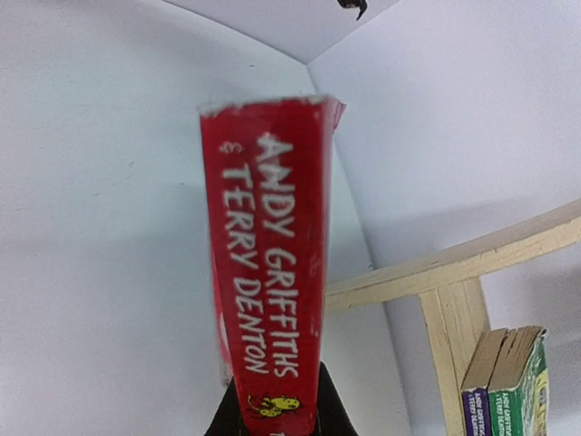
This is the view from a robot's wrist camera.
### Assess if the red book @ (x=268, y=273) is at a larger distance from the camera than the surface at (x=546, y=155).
no

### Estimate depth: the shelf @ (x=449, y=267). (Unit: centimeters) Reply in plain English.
Depth: 18.4 centimetres.

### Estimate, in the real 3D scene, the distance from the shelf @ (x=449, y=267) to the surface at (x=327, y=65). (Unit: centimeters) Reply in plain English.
I get 60.3 centimetres.

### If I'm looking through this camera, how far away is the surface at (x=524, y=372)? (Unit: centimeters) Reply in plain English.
Close to 15.8 centimetres.

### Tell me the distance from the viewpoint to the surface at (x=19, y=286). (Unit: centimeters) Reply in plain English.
Around 17.8 centimetres.

